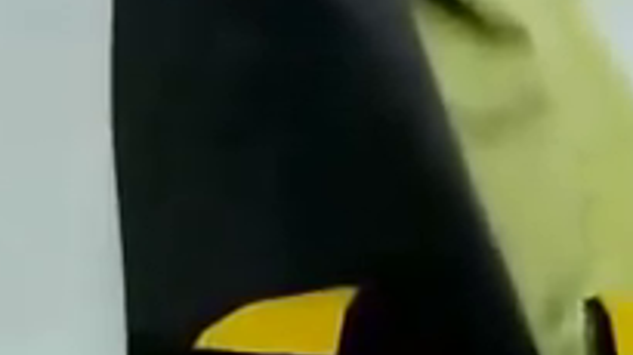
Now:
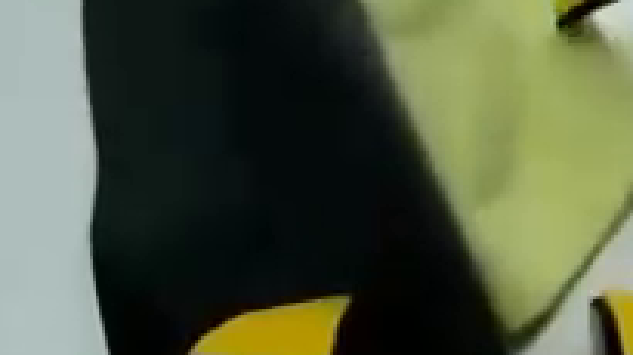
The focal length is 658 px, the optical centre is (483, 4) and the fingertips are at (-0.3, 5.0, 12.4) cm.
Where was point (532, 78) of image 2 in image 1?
[599, 188]
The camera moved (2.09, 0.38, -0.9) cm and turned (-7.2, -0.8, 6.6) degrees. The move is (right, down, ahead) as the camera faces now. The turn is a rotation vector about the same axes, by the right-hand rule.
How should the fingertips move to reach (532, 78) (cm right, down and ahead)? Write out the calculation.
In image 1: (599, 188)
Lens distortion: small
Without the rotation = (599, 188) rotated by (7.2, 0.8, -6.6) degrees = (621, 87)
Shift in x = 621 - 532 = 89 px
Pixels from centre = 621 - 483 = 138 px
Depth = (focal length * move right - pixels from centre * move ahead) / shift = (658 * 2.09 - 138 * (-0.9)) / 89 = (1375.22 - (-124.2)) / 89 = 1499.42 / 89 = 16.8 cm
Right of the camera = (x - centre x) * depth / focal length = (532 - 483) * 16.8 / 658 = 1.3 cm
Down from the camera = (y - centre y) * depth / focal length = (78 - 4) * 16.8 / 658 = 1.9 cm
Offset = (right, down, depth) - fingertips = (1.3, 1.9, 16.8) - (-0.3, 5.0, 12.4) = (1.6, -3.1, 4.4) cm
If I closed now, would that point be between the fingertips? no
